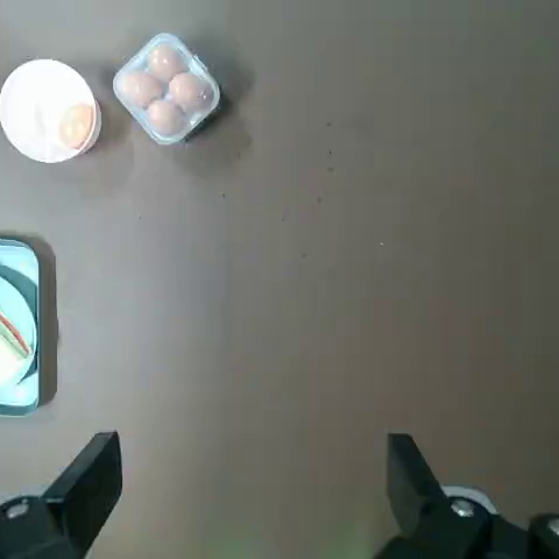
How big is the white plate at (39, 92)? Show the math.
Physical span ≈ 11.9 cm
Edges: (3, 131), (90, 91)
Span in the image = sqrt((90 - 3)^2 + (131 - 91)^2) = 96 px
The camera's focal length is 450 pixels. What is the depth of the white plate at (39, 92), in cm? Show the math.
Distance = focal length * physical span / span in the image = 450 * 11.9 / 96 = 55.8 cm
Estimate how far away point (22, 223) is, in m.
0.605
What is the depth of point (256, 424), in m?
0.642
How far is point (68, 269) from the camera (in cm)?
61.4
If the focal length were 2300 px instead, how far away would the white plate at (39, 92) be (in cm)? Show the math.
Distance = focal length * physical span / span in the image = 2300 * 11.9 / 96 = 285.1 cm
